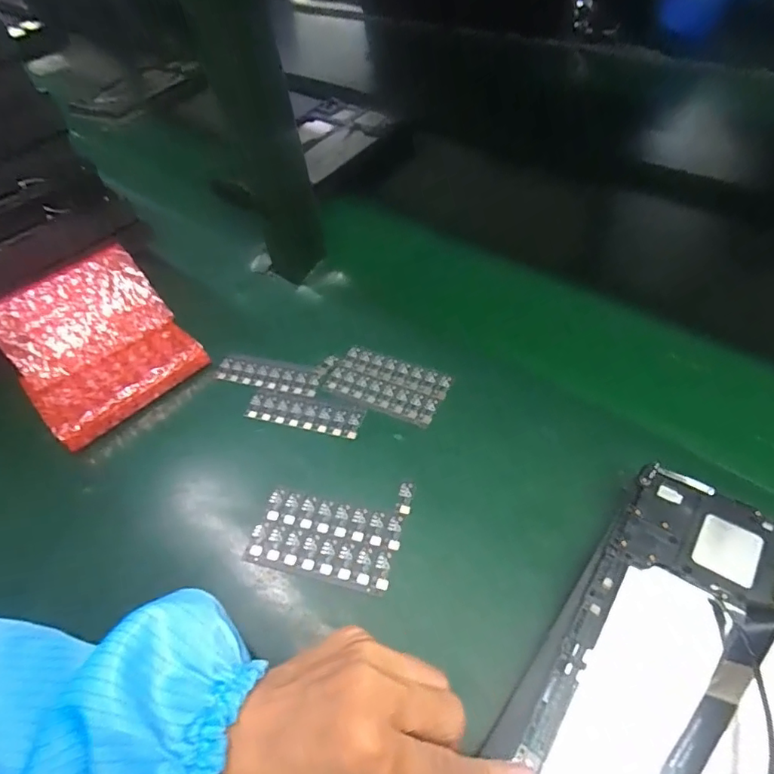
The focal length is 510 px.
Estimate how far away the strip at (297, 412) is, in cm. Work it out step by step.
Edge pixels: (249, 401), (361, 424)
Actual size ~ 8.9 cm
Size in pixels = sqrt((361 - 249)**2 + (424 - 401)**2) = 114 px
Distance = focal length * actual size / size in pixels = 510 * 8.9 / 114 = 39.8 cm
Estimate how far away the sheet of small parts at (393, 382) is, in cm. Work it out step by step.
Edge pixels: (323, 361), (441, 403)
Actual size ~ 9.9 cm
Size in pixels = sqrt((441 - 323)**2 + (403 - 361)**2) = 125 px
Distance = focal length * actual size / size in pixels = 510 * 9.9 / 125 = 40.4 cm
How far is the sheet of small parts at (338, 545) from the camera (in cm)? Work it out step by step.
Edge pixels: (248, 540), (400, 540)
Actual size ~ 9.8 cm
Size in pixels = 400 - 248 = 152 px
Distance = focal length * actual size / size in pixels = 510 * 9.8 / 152 = 32.9 cm
